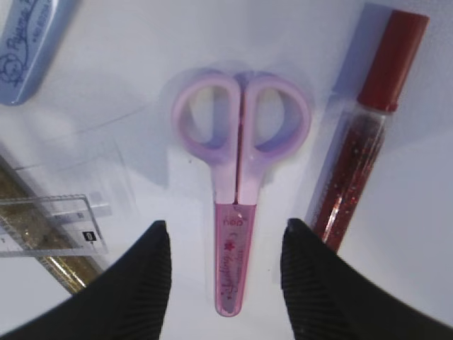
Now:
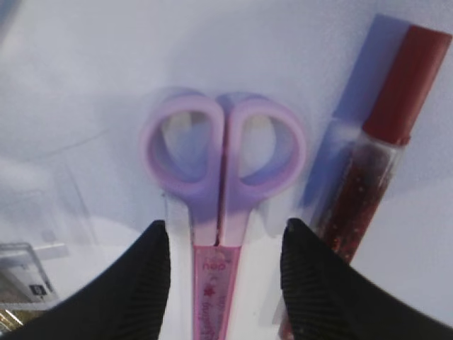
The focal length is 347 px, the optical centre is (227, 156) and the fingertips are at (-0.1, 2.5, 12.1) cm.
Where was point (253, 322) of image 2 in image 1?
[268, 278]
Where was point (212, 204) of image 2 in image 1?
[231, 168]
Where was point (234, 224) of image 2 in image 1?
[250, 185]
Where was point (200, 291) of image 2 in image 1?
[221, 245]
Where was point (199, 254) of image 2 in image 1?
[220, 211]
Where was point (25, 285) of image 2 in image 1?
[79, 232]
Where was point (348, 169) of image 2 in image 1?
[346, 135]
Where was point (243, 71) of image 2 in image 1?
[256, 52]
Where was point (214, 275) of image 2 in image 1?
[233, 231]
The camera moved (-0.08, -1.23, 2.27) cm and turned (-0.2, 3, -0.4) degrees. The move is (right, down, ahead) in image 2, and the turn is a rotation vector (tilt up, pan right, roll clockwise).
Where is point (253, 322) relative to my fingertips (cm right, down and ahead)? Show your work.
Same point in image 1: (268, 278)
Lens distortion: small
Corrected for the turn = (268, 278) rotated by (0.2, -3, 0.4) degrees = (249, 276)
Disparity in y = 276 − 322 = -46 px
Pixels from centre = 276 − 156 = 120 px
Depth = (focal length × move down − pixels from centre × move ahead) ÷ disparity = (347 × (-1.23) − 120 × 2.27) ÷ (-46) = (-426.81 − 272.4) ÷ (-46) = -699.21 ÷ (-46) = 15.2 cm
Right of the camera = (x − centre x) × depth ÷ focal length = (253 − 227) × 15.2 ÷ 347 = 1.1 cm
Down from the camera = (y − centre y) × depth ÷ focal length = (322 − 156) × 15.2 ÷ 347 = 7.3 cm
Offset = (right, down, depth) − fingertips = (1.1, 7.3, 15.2) − (-0.1, 2.5, 12.1) = (1.2, 4.8, 3.1) cm
Between the fingers? no
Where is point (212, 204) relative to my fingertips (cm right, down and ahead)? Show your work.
Same point in image 1: (231, 168)
Lens distortion: small
Corrected for the turn = (231, 168) rotated by (0.2, -3, 0.4) degrees = (213, 167)
Disparity in y = 167 − 204 = -37 px
Pixels from centre = 167 − 156 = 11 px
Depth = (focal length × move down − pixels from centre × move ahead) ÷ disparity = (347 × (-1.23) − 11 × 2.27) ÷ (-37) = (-426.81 − 24.97) ÷ (-37) = -451.78 ÷ (-37) = 12.2 cm
Right of the camera = (x − centre x) × depth ÷ focal length = (212 − 227) × 12.2 ÷ 347 = -0.5 cm
Down from the camera = (y − centre y) × depth ÷ focal length = (204 − 156) × 12.2 ÷ 347 = 1.7 cm
Offset = (right, down, depth) − fingertips = (-0.5, 1.7, 12.2) − (-0.1, 2.5, 12.1) = (-0.4, -0.8, 0.1) cm
Between the fingers? yes
